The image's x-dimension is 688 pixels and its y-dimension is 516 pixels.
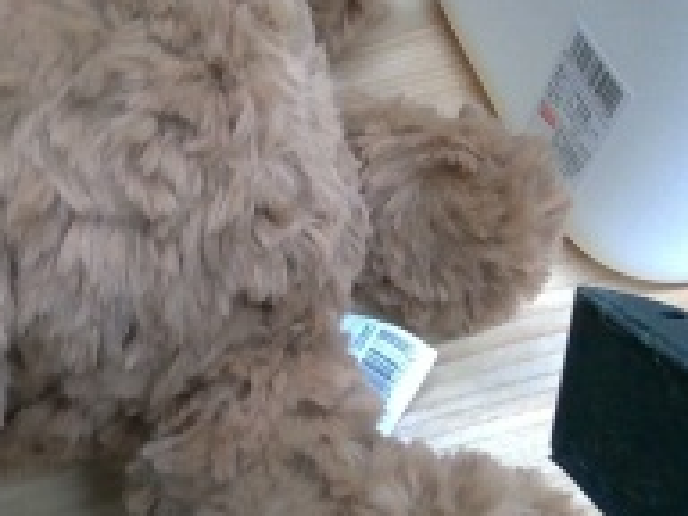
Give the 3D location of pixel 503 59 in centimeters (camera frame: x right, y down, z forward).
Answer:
(4.7, -6.1, 25.7)

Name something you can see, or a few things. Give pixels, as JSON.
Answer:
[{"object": "little white barcode tag", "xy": [378, 360]}]

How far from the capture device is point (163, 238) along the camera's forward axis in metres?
0.133

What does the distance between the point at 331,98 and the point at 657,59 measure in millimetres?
74

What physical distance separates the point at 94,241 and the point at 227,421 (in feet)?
0.142

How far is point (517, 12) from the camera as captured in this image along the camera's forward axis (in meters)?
0.244

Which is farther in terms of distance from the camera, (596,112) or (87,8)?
(596,112)

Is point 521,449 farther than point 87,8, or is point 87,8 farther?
point 521,449

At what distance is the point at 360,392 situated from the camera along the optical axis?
16.6 cm

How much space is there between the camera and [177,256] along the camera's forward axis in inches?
5.35

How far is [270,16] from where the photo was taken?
166 mm

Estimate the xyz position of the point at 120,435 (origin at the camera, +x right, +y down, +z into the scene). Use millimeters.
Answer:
(-46, 37, 154)

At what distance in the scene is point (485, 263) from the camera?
20.0cm

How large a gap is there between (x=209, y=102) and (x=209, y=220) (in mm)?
21

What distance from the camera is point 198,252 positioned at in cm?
13.9

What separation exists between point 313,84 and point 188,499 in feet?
0.296

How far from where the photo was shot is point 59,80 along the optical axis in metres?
0.129

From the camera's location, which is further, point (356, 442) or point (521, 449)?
point (521, 449)
